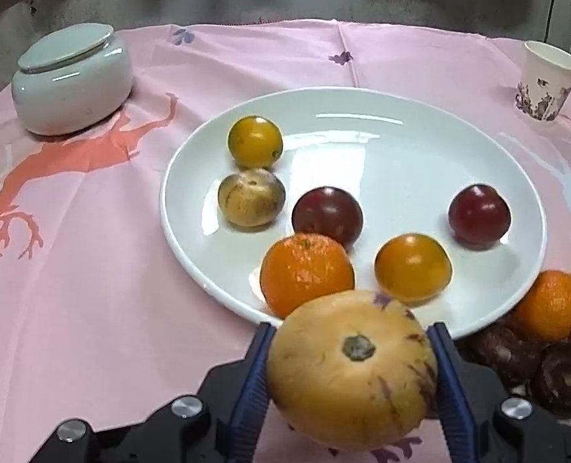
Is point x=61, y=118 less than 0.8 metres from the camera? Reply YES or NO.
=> YES
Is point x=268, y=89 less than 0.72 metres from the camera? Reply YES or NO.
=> YES
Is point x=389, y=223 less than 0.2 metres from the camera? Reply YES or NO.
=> NO
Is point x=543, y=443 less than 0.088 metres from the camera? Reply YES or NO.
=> YES
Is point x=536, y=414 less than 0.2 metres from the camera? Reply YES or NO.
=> YES
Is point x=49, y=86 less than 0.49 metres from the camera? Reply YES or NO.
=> YES
